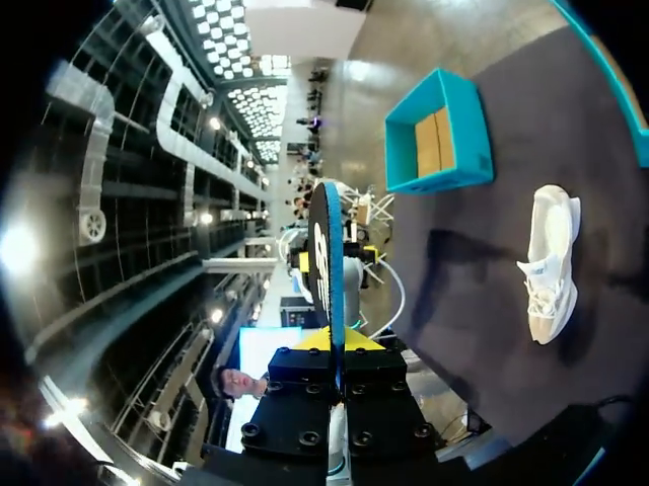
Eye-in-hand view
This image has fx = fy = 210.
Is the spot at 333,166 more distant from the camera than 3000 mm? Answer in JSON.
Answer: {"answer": true}
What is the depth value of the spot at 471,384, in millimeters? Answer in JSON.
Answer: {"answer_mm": 444}
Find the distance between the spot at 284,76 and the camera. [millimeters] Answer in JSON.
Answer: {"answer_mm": 5648}
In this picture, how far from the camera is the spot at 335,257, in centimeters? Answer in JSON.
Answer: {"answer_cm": 9.1}
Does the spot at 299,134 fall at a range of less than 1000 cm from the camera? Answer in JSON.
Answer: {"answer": true}
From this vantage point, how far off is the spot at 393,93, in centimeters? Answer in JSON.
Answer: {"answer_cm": 232.4}
